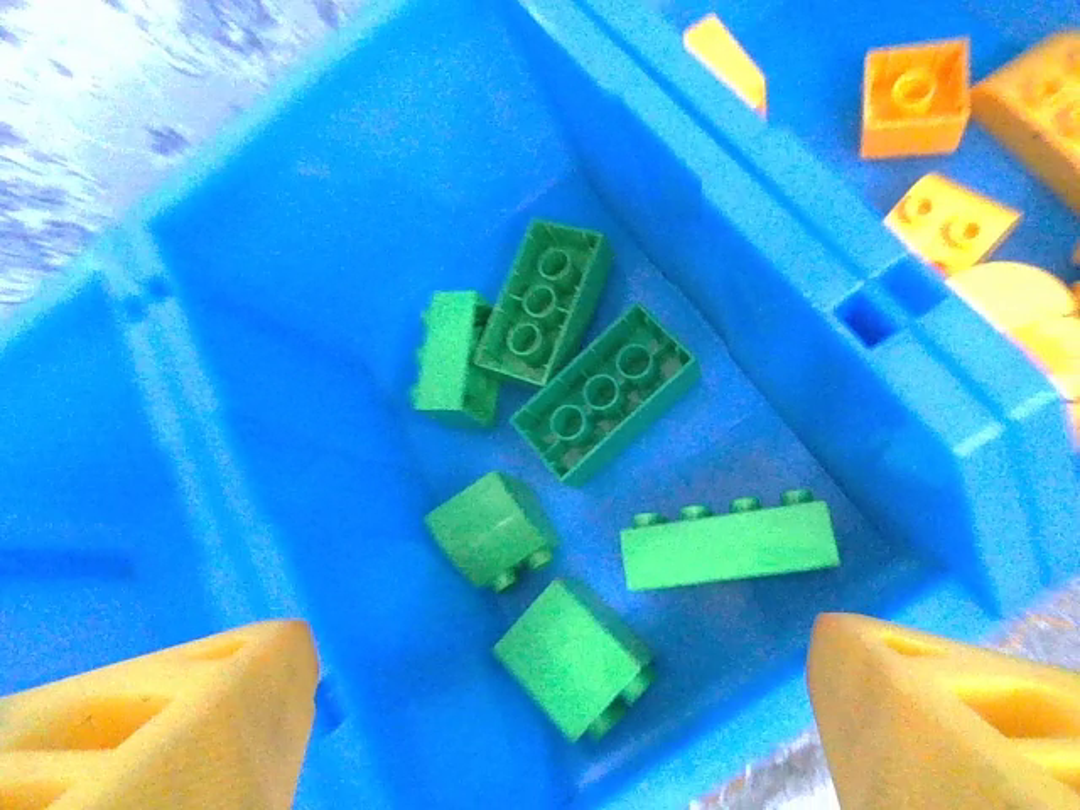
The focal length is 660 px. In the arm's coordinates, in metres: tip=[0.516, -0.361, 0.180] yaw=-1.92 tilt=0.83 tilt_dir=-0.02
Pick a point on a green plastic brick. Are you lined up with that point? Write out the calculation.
Green plastic brick: pixel (635, 370)
Going straight down, the gripper lands at: (702, 639)
Offset right in the picture ~ -0.016 m
Offset up in the picture ~ 0.095 m
Picture right, in the arm's axes = (cos(yaw), sin(yaw)) = (cos(-1.92), sin(-1.92)) = (-0.342, -0.940)
Picture up, in the arm's axes = (-sin(yaw), cos(yaw)) = (0.940, -0.342)
Move = offset right * picture right + offset up * picture up = -0.016 * (-0.342, -0.940) + 0.095 * (0.940, -0.342) = (0.095, -0.017) m
Target = tip + move = (0.516, -0.361) + (0.095, -0.017) = (0.611, -0.378) m
Length of the move = sqrt(0.095**2 + (-0.017)**2) = 0.097 m
Lined up (within 0.02 m)? 0.097 >= 0.02, so no
